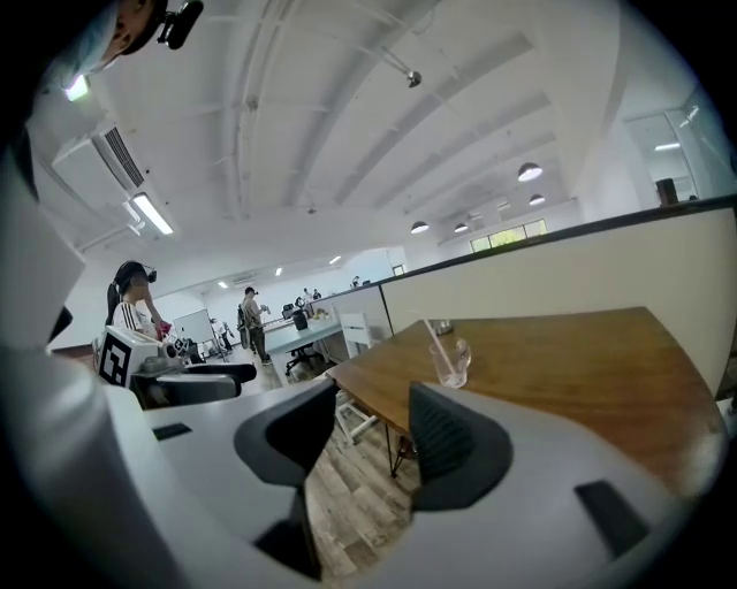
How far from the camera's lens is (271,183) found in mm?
2880

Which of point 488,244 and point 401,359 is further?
point 488,244

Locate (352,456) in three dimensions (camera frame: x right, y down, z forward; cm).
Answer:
(-11.9, 104.1, 88.1)

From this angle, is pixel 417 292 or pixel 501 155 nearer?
pixel 417 292

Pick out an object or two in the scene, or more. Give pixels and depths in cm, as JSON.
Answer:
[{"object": "cup", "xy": [451, 361], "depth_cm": 36.2}]

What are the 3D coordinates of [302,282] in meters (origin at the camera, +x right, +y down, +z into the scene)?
(-2.129, -0.408, 5.120)

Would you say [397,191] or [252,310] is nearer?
[252,310]

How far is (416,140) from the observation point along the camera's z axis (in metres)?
2.80

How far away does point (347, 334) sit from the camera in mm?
1382

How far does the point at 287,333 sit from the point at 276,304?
3682 mm

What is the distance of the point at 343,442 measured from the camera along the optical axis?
1.01 metres

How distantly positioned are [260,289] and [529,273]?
569.4 centimetres

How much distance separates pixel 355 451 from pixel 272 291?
16.481 feet

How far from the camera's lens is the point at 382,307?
1.24 m

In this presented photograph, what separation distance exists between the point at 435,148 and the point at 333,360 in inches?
188.93

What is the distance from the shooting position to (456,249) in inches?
238.38

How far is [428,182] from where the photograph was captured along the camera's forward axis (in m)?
4.22

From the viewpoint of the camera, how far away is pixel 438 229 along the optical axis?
5.97m
